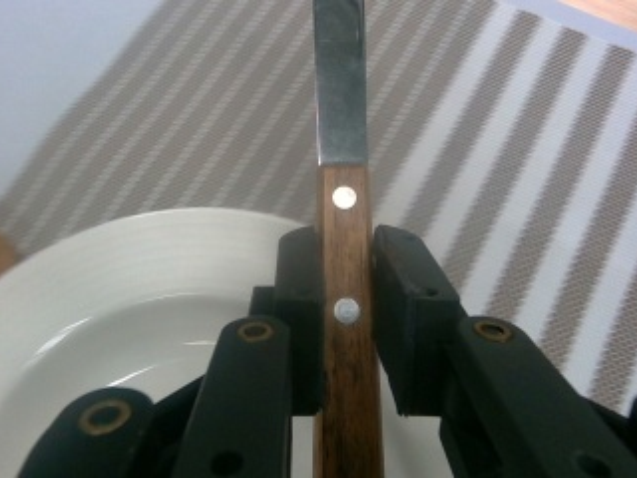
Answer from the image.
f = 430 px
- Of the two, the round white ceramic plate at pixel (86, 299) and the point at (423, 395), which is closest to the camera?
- the point at (423, 395)
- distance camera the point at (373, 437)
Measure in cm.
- 8.4 cm
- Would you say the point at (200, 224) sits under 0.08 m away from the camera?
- no
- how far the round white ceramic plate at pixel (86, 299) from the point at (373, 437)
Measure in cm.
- 11.1 cm
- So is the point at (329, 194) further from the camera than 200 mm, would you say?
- no
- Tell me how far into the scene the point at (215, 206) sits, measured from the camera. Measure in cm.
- 18.7 cm
